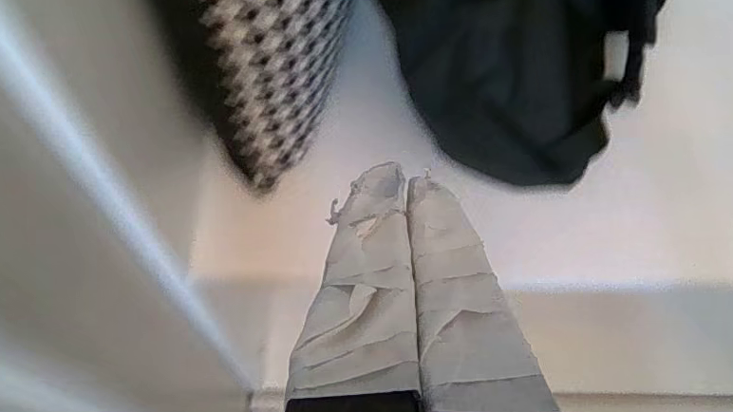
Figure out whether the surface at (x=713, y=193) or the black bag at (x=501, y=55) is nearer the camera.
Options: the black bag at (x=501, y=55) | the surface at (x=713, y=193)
the black bag at (x=501, y=55)
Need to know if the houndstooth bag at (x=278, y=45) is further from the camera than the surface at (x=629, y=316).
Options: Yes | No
No
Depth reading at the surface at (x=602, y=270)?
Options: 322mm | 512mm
512mm
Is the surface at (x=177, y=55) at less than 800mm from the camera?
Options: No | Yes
Yes
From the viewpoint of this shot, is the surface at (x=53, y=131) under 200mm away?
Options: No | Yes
No
